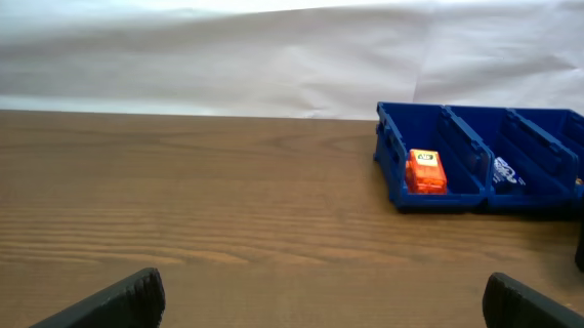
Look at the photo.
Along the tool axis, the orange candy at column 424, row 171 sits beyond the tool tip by 28.8 cm.
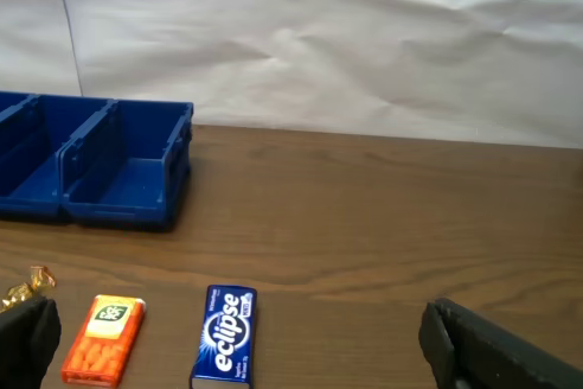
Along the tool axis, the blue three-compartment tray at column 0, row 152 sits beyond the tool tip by 29.6 cm.
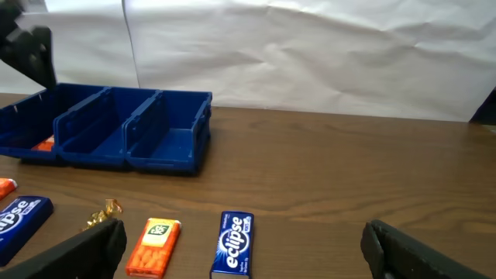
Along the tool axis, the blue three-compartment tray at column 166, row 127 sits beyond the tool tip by 36.7 cm.
